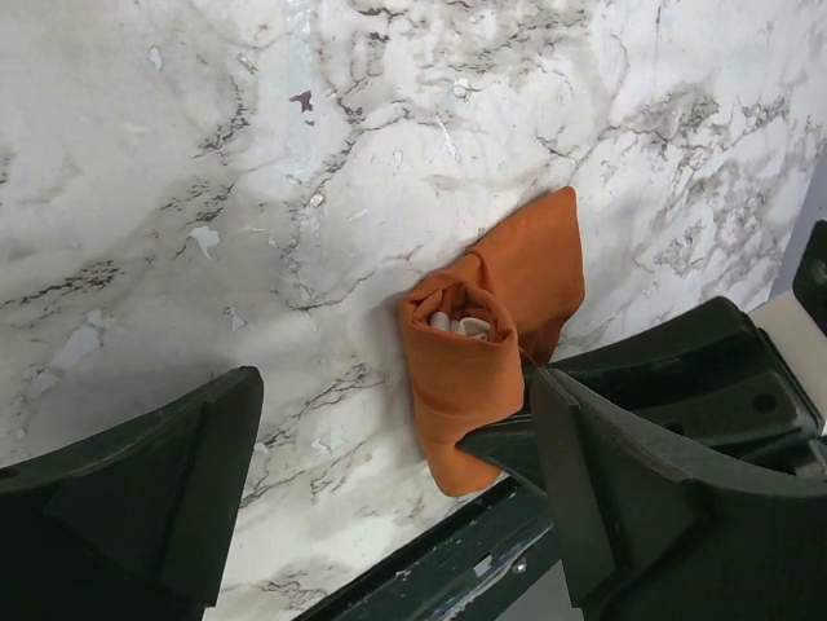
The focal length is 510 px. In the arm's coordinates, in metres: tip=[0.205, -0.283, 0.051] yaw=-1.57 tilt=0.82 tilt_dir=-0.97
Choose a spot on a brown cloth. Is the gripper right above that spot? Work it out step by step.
Brown cloth: pixel (518, 281)
Where the gripper would land: (323, 334)
Offset right in the image ≈ 0.094 m
Offset up in the image ≈ -0.002 m
Image right, in the arm's axes = (cos(yaw), sin(yaw)) = (cos(-1.57), sin(-1.57)) = (0.001, -1.000)
Image up, in the arm's axes = (-sin(yaw), cos(yaw)) = (1.000, 0.001)
Move = offset right × image right + offset up × image up = 0.094 × (0.001, -1.000) + (-0.002) × (1.000, 0.001) = (-0.002, -0.094) m
Target = tip + move = (0.205, -0.283) + (-0.002, -0.094) = (0.203, -0.377) m
Distance to move = √((-0.002)² + (-0.094)²) = 0.094 m
Lined up (within 0.02 m)? 0.094 ≥ 0.02, so no
